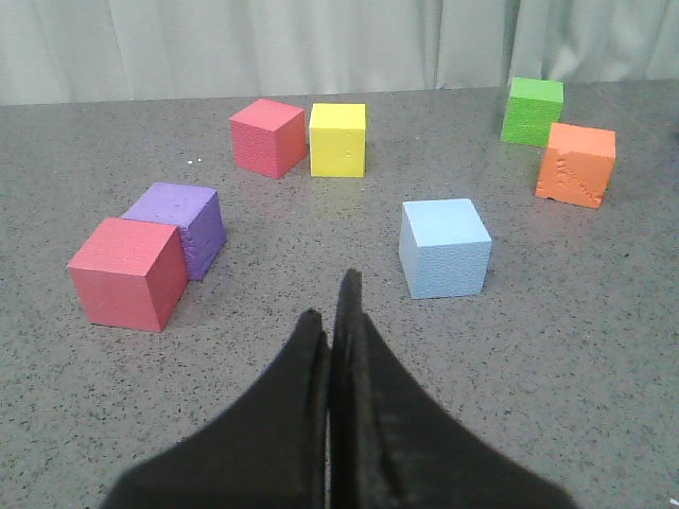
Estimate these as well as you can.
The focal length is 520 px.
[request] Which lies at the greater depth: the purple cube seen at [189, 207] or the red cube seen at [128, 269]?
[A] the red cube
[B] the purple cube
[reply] [B]
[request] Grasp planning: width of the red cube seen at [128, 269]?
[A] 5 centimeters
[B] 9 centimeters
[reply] [B]
